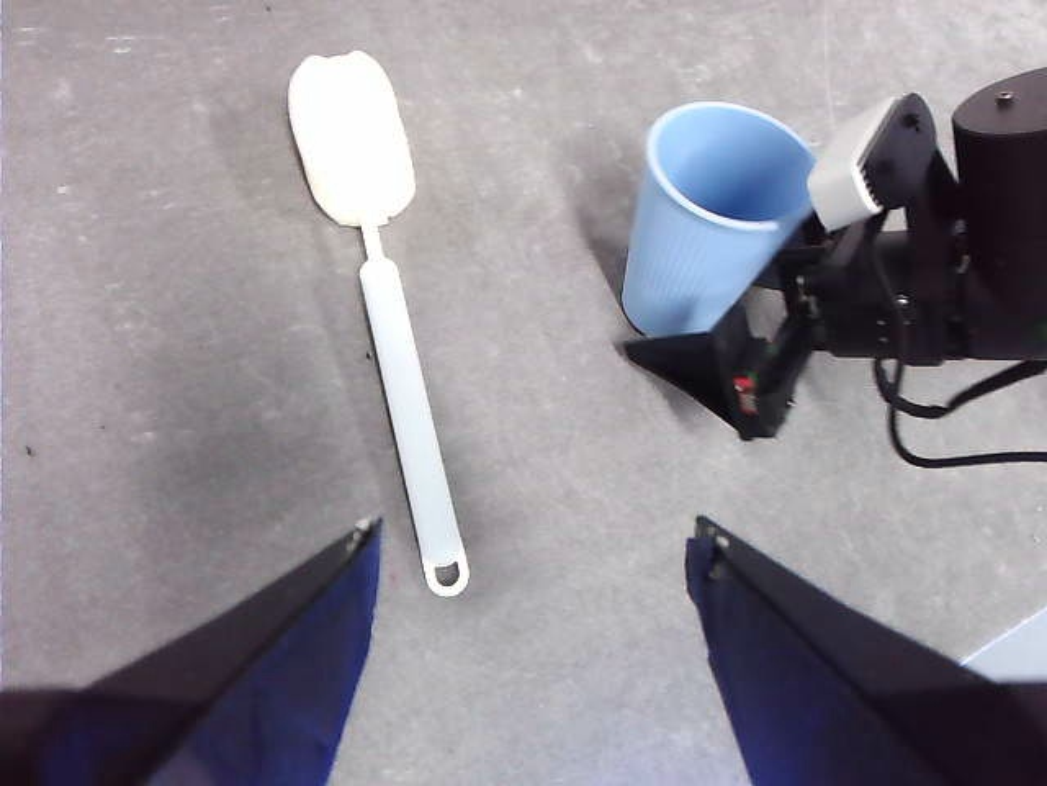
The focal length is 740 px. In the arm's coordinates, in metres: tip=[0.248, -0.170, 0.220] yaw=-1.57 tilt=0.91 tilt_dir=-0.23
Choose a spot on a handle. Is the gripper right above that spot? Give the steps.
Handle: pixel (445, 565)
Where the gripper would land: (396, 703)
Gap right in the image ≈ 0.016 m
Gap up in the image ≈ 0.057 m
Image right, in the arm's axes = (cos(yaw), sin(yaw)) = (cos(-1.57), sin(-1.57)) = (0.001, -1.000)
Image up, in the arm's axes = (-sin(yaw), cos(yaw)) = (1.000, 0.001)
Move = gap right × image right + gap up × image up = 0.016 × (0.001, -1.000) + 0.057 × (1.000, 0.001) = (0.057, -0.016) m
Goal = tip + move = (0.248, -0.170) + (0.057, -0.016) = (0.305, -0.186) m
Distance to move = √(0.057² + (-0.016)²) = 0.059 m
Lined up (within 0.02 m)? 0.059 ≥ 0.02, so no
